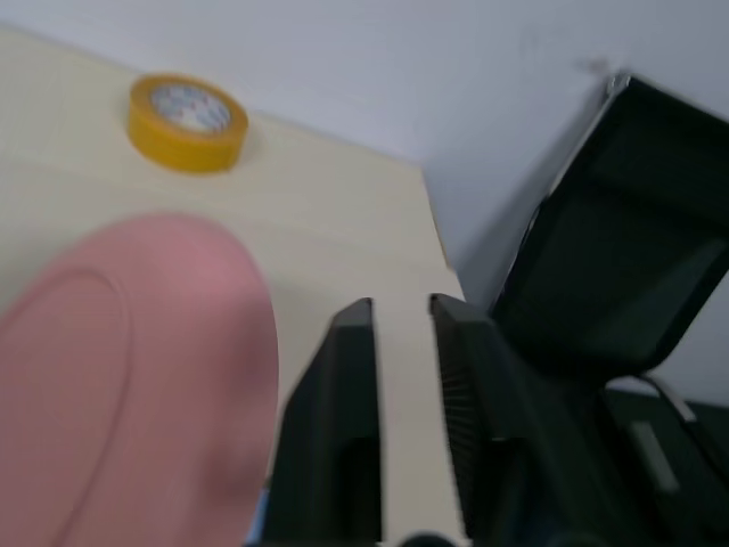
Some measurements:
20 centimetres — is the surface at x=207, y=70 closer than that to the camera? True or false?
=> False
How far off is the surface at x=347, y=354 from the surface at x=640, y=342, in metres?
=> 0.985 metres
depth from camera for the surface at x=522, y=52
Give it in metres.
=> 0.566 metres
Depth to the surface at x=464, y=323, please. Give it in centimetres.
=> 8.0 centimetres
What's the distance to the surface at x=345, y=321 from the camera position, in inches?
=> 3.4 inches
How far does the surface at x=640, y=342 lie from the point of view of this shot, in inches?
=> 34.6 inches
